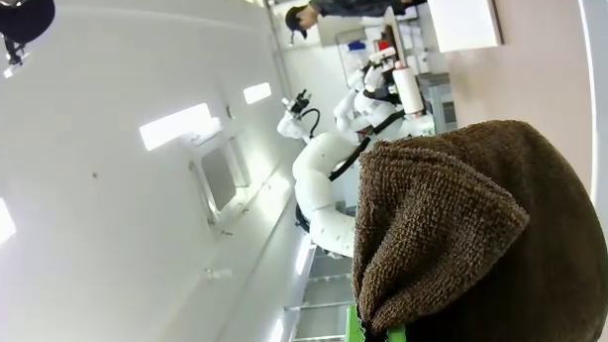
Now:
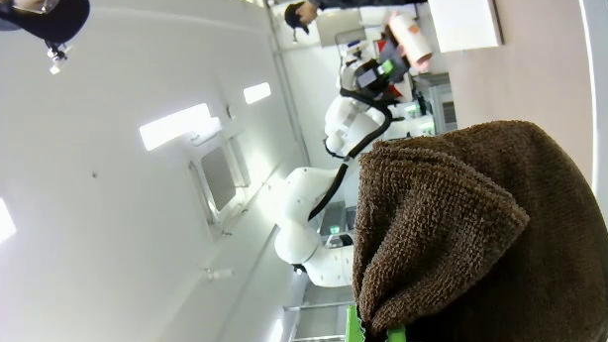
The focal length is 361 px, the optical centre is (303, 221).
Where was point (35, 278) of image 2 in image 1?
[35, 278]
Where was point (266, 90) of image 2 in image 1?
[267, 90]
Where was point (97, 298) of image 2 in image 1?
[97, 299]
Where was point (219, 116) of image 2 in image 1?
[219, 116]
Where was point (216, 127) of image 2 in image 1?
[216, 127]
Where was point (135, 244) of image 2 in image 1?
[135, 244]
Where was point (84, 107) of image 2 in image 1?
[84, 107]
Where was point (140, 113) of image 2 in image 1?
[140, 113]
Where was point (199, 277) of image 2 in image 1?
[199, 277]
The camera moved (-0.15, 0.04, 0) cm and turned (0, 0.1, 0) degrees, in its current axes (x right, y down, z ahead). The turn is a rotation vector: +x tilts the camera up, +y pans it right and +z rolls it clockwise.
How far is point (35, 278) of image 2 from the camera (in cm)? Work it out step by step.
Match in image 1: (35, 278)
Lens distortion: too large to triangulate
Depth by eye ~ 136.1 cm
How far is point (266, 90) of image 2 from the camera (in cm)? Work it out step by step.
Match in image 1: (267, 90)
Lens distortion: small
Corrected for the turn = (267, 90) rotated by (0, -0.1, 0) degrees = (266, 90)
Disparity in x = 266 - 266 = 0 px, too small to triangulate
Depth by eye ~ 496.4 cm
